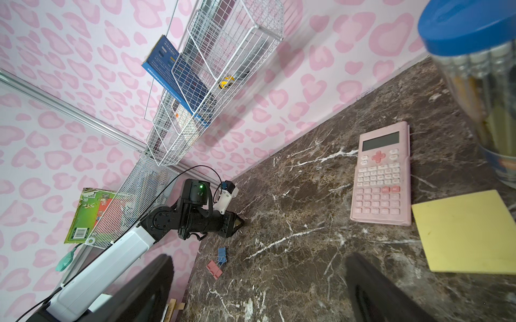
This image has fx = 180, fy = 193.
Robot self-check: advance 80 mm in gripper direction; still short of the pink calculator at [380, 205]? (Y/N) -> Y
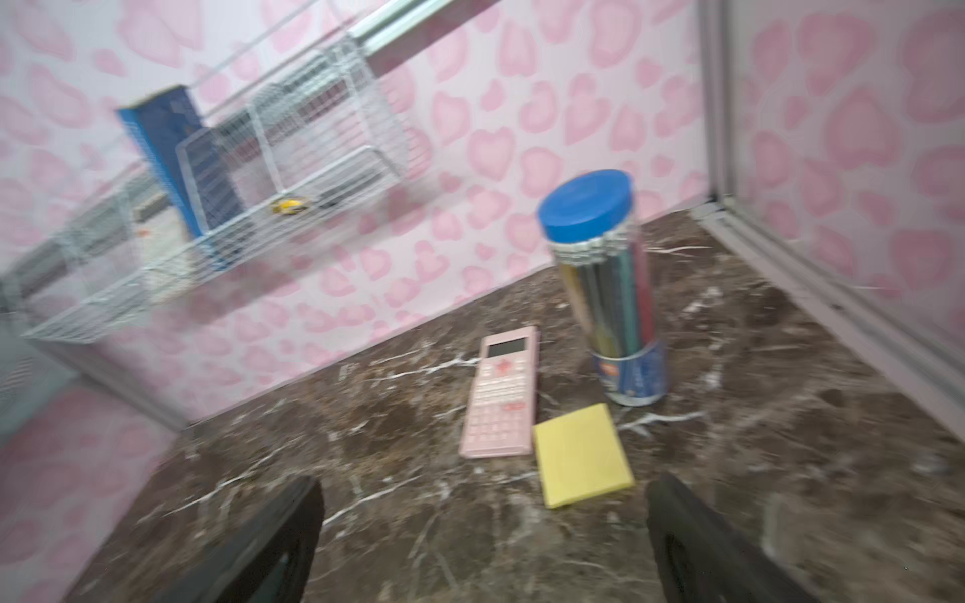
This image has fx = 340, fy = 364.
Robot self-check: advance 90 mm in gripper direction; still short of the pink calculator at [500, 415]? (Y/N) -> Y
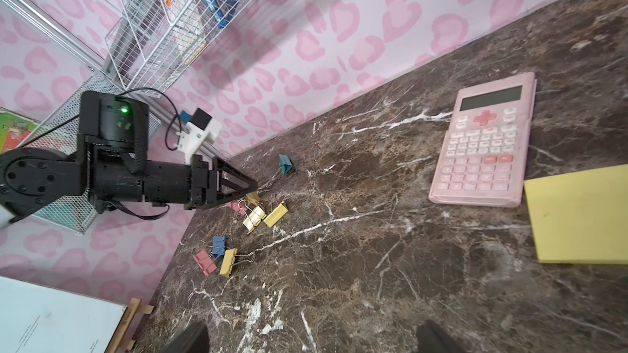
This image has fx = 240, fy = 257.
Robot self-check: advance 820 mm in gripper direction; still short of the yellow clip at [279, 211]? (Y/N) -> N
